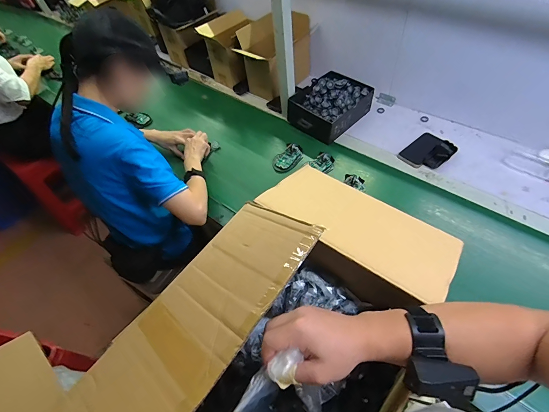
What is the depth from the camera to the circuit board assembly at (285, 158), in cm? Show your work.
Edges: (300, 146), (276, 171)
Real size parallel to the image plane ≈ 11.2 cm
Apparent size = √((300 - 276)² + (171 - 146)²) = 35 px
Focal length ≈ 300 px
Distance = focal length · real size / apparent size = 300 · 11.2 / 35 = 96.0 cm
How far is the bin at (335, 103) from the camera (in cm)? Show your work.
Edges: (299, 129), (358, 81)
Real size parallel to the image plane ≈ 25.7 cm
Apparent size = √((358 - 299)² + (129 - 81)²) = 76 px
Distance = focal length · real size / apparent size = 300 · 25.7 / 76 = 101.4 cm
